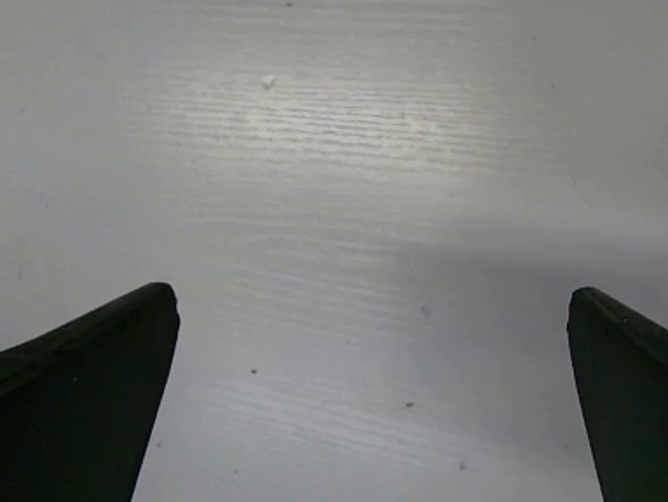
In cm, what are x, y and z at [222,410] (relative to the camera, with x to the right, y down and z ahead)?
(-4.6, 6.6, 29.4)

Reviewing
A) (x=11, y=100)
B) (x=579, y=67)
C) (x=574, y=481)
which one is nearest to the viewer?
(x=579, y=67)

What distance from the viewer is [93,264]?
306 mm

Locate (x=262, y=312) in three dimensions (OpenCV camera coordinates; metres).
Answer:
(-0.028, 0.025, 0.282)

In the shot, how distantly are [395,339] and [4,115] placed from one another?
19.8 cm

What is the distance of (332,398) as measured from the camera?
27.7 centimetres

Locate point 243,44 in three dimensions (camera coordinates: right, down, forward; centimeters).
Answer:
(-3.5, -8.1, 26.9)

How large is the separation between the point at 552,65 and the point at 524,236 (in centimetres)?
6.2

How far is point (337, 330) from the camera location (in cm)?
27.3

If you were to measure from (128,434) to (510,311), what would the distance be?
15.6 centimetres

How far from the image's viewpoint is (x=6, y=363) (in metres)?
0.10

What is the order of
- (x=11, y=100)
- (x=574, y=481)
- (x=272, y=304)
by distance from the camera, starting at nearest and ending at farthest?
(x=574, y=481), (x=272, y=304), (x=11, y=100)

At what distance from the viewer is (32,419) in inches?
3.97

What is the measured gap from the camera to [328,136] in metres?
0.26

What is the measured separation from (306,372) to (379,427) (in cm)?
3.6

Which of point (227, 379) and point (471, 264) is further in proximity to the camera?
point (227, 379)

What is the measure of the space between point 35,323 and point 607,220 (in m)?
0.25

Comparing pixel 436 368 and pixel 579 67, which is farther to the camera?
pixel 436 368

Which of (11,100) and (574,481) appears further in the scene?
(11,100)

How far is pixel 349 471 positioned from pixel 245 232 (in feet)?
0.34

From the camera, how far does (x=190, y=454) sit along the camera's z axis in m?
0.30

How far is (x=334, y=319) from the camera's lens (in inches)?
10.72

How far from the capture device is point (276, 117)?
0.27 meters
